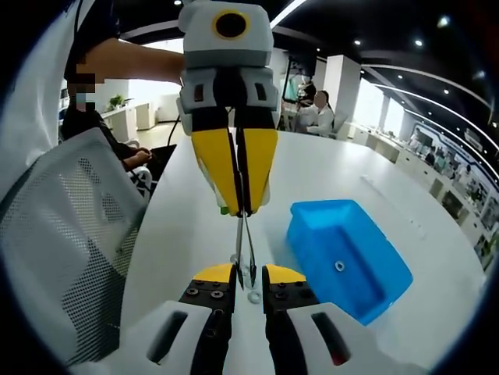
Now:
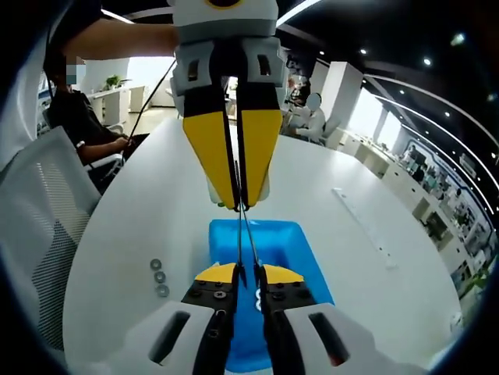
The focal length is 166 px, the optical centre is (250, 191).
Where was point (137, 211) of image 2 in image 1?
[197, 211]
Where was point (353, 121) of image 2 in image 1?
[357, 112]
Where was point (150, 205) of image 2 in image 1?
[210, 204]
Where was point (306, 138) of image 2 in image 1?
[318, 134]
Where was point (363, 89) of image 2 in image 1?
[363, 79]
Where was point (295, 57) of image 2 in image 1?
[296, 57]
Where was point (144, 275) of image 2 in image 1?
hidden
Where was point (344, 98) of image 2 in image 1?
[345, 92]
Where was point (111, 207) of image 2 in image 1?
[165, 211]
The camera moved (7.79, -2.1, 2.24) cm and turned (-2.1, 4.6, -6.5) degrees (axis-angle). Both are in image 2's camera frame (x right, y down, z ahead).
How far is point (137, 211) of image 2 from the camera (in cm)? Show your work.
Match in image 1: (197, 211)
Lens distortion: too large to triangulate
Depth: about 22.3 cm
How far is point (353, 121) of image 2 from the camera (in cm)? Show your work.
Match in image 1: (357, 112)
Lens distortion: too large to triangulate
Depth: about 373.6 cm
